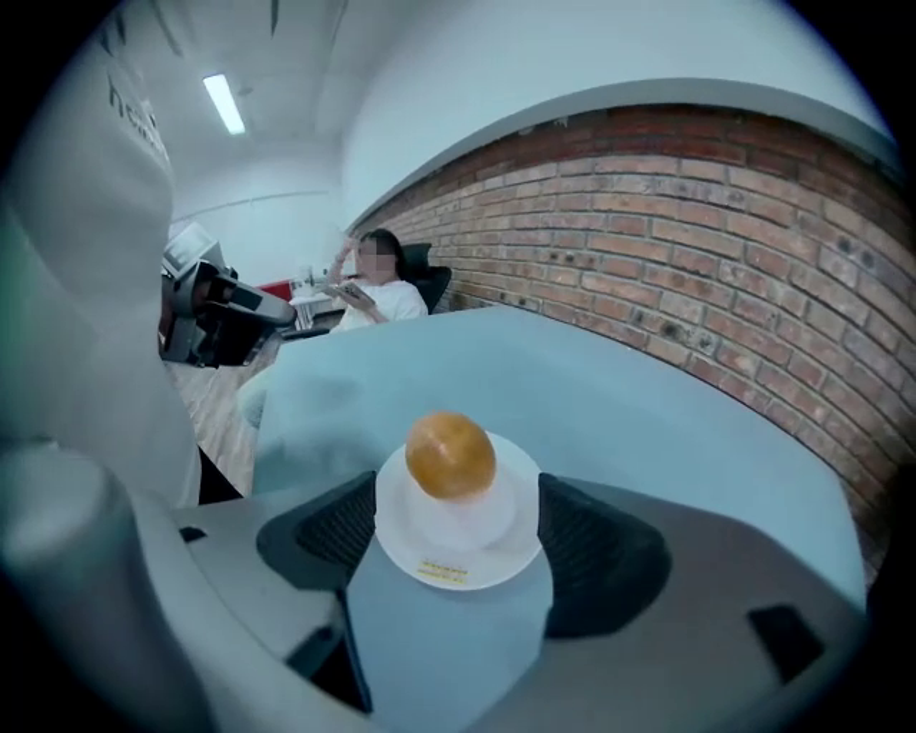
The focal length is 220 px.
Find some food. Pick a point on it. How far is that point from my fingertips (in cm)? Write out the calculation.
Where the fingertips would meet: pixel (442, 471), depth ≈ 10.7 cm
Food: pixel (450, 455), depth ≈ 14.0 cm
Ahead = object depth - fingertip depth = 14.0 - 10.7 = 3.3 cm
Right of the fingertips ≈ 0.3 cm
Down from the fingertips ≈ 0.5 cm
Straight-line distance = √(ahead² + right² + down²) = √(3.3² + 0.3² + 0.5²) = 3.4 cm
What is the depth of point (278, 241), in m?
2.252
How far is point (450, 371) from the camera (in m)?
0.379
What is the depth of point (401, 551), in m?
0.130
